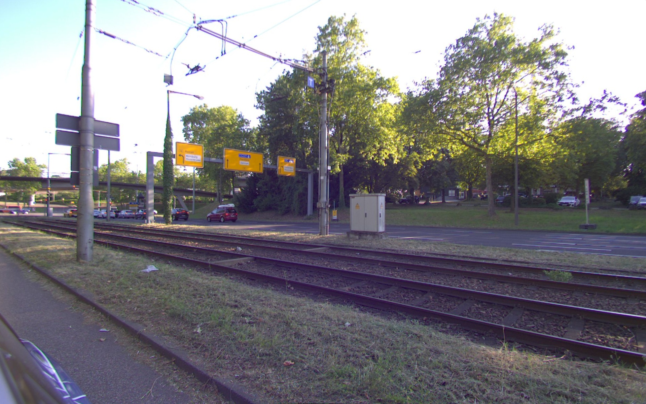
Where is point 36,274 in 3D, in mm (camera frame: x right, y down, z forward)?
(-6151, 1564, 7334)

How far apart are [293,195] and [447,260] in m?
37.1

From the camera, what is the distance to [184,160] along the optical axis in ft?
95.3

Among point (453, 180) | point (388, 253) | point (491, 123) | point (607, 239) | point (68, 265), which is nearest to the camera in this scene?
point (68, 265)

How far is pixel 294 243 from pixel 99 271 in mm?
7856

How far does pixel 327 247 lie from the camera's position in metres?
12.0

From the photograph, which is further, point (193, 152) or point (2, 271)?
point (193, 152)

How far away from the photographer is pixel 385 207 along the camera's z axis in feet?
43.2

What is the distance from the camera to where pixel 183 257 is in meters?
10.6

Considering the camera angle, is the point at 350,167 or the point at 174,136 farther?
the point at 350,167

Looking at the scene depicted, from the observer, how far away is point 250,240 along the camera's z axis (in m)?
15.0

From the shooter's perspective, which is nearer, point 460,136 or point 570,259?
point 570,259

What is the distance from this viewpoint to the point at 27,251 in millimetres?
10426

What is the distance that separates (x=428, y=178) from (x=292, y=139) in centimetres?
2336

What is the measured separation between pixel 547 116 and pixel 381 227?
19.9 m

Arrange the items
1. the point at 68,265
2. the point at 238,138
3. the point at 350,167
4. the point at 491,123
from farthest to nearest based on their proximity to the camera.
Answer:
the point at 238,138, the point at 350,167, the point at 491,123, the point at 68,265

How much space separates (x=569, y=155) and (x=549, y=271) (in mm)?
26313

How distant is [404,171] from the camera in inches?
1620

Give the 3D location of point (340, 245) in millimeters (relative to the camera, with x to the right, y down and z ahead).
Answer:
(854, 1628, 12605)

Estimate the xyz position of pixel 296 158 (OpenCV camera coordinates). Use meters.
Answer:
(-2.87, -5.47, 44.75)

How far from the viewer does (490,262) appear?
8988 millimetres

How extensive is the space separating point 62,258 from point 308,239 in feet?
27.1

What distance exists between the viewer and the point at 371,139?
34.8 m
